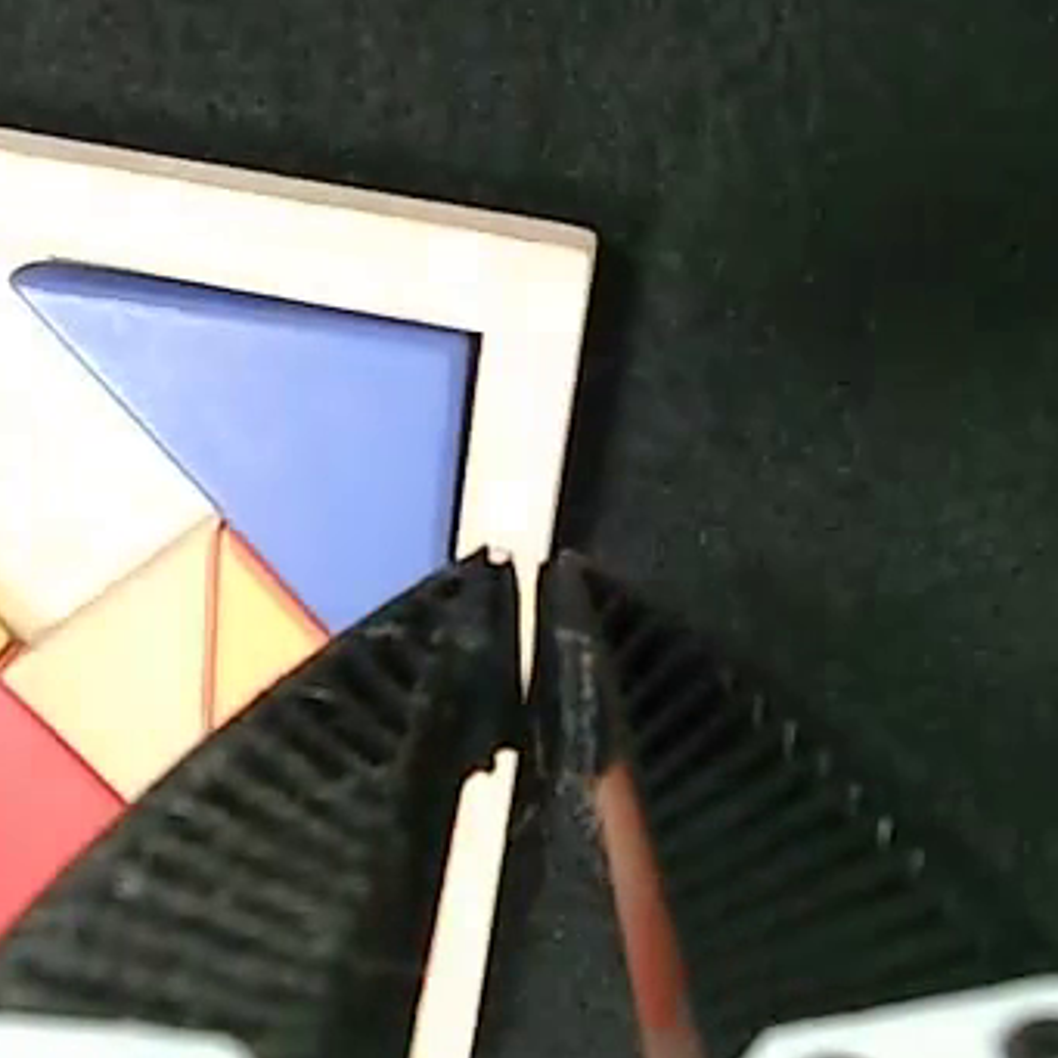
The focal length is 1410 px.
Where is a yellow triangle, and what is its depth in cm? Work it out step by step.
Location: (119, 677)
Edges: (102, 593), (203, 710)
Span in the image = √((203 − 102)² + (710 − 593)²) = 155 px
Actual span ≈ 1.8 cm
Depth = focal length × actual span / span in the image = 1410 × 1.8 / 155 = 16.4 cm
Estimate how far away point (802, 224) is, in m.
0.15
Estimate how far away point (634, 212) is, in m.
0.15
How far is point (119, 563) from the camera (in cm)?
16.0
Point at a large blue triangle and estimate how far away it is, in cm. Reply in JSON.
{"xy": [311, 417], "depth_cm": 15.0}
